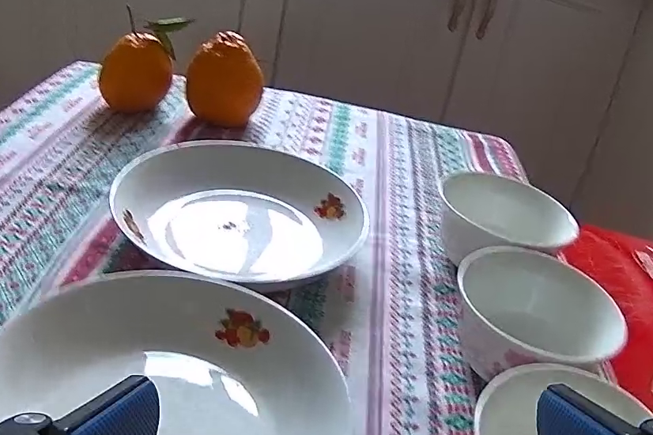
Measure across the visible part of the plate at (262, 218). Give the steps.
Actual size ≈ 18.5 cm
Edges: (113, 181), (361, 244)
Size in the image = sqrt((361 - 113)^2 + (244 - 181)^2) = 256 px
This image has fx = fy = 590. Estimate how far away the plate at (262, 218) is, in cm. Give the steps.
Distance = focal length * actual size / size in the image = 590 * 18.5 / 256 = 42.6 cm
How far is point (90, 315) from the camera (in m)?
0.300
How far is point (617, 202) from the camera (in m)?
1.186
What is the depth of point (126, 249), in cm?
39.0
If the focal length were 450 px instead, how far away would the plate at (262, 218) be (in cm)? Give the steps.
Distance = focal length * actual size / size in the image = 450 * 18.5 / 256 = 32.5 cm
